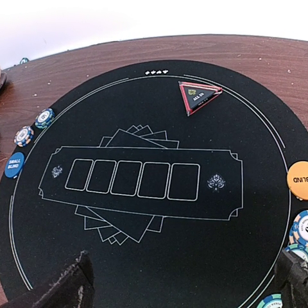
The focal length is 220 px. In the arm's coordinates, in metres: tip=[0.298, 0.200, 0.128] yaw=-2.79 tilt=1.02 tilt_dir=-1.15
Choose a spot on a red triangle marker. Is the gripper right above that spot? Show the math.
Red triangle marker: at (199, 96)
Spot straight below the gripper: (201, 275)
Gap right in the image ≈ 0.010 m
Gap up in the image ≈ 0.235 m
Image right, in the arm's axes = (cos(yaw), sin(yaw)) = (cos(-2.79), sin(-2.79)) = (-0.939, -0.344)
Image up, in the arm's axes = (-sin(yaw), cos(yaw)) = (0.344, -0.939)
Move = gap right · image right + gap up · image up = 0.010 · (-0.939, -0.344) + 0.235 · (0.344, -0.939) = (0.071, -0.224) m
New position = tip + move = (0.298, 0.200) + (0.071, -0.224) = (0.369, -0.024) m
Distance to move = √(0.071² + (-0.224)²) = 0.235 m
Lined up (within 0.02 m)? 0.235 ≥ 0.02, so no
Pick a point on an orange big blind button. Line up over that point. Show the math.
Orange big blind button: at (305, 180)
Spot straight below the gripper: (201, 275)
Gap right in the image ≈ 0.127 m
Gap up in the image ≈ 0.091 m
Image right, in the arm's axes = (cos(yaw), sin(yaw)) = (cos(-2.79), sin(-2.79)) = (-0.939, -0.344)
Image up, in the arm's axes = (-sin(yaw), cos(yaw)) = (0.344, -0.939)
Move = gap right · image right + gap up · image up = 0.127 · (-0.939, -0.344) + 0.091 · (0.344, -0.939) = (-0.088, -0.129) m
New position = tip + move = (0.298, 0.200) + (-0.088, -0.129) = (0.210, 0.071) m
Distance to move = √((-0.088)² + (-0.129)²) = 0.156 m
Lined up before the move (within 0.02 m)? 0.156 ≥ 0.02, so no
